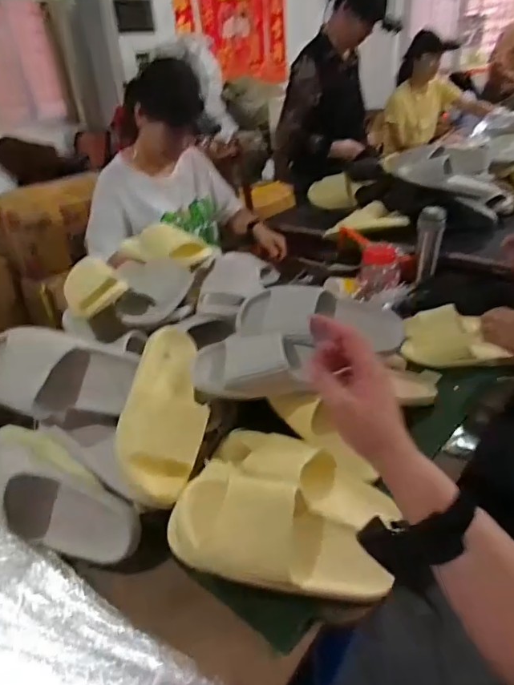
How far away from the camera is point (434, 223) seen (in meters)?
1.296

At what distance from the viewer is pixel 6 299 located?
95.72 inches

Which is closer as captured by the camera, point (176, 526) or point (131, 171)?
point (176, 526)

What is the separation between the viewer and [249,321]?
806mm

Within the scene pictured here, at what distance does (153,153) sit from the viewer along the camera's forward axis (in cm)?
145.2

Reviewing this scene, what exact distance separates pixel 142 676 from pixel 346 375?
1.163ft

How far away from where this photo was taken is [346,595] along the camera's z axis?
21.00 inches

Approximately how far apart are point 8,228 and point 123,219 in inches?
46.48

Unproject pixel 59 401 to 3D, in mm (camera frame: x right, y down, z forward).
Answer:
(-291, 88, 686)

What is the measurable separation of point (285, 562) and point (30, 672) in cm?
27.5

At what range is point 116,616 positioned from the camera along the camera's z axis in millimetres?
521

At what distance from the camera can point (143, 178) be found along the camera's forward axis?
1546 mm

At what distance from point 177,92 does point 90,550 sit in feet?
3.961

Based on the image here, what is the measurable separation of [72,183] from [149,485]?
2.369m

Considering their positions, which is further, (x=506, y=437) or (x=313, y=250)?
(x=313, y=250)

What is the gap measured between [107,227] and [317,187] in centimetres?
80.8

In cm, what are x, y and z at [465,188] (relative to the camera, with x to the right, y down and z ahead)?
(64.3, -47.2, 148.0)

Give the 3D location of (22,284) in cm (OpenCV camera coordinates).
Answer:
(-121.9, -29.9, 245.0)

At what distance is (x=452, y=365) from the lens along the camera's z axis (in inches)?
40.55

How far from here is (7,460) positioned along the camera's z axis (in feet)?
2.019

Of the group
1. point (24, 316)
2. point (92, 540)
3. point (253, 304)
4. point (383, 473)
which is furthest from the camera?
point (24, 316)

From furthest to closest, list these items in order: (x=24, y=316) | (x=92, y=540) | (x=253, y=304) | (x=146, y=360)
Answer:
(x=24, y=316), (x=253, y=304), (x=146, y=360), (x=92, y=540)

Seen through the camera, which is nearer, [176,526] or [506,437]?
[176,526]
